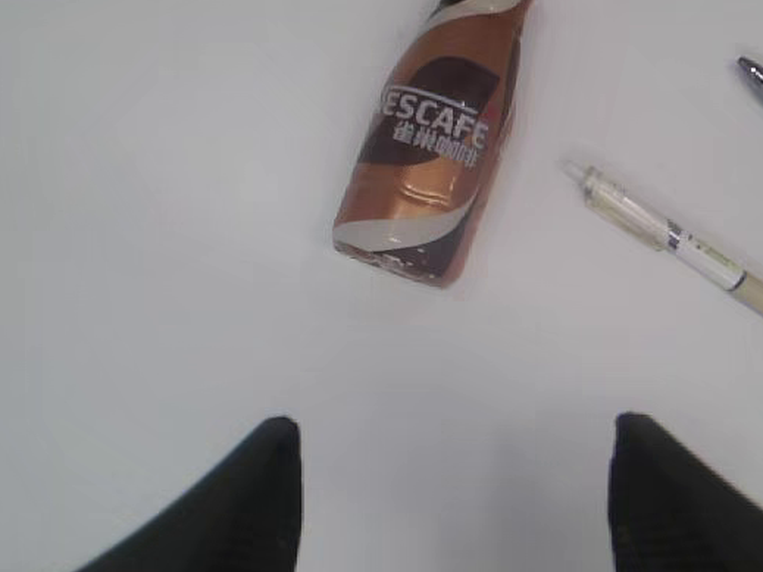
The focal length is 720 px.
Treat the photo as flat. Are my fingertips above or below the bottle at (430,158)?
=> below
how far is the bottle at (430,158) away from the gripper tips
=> 18.1cm
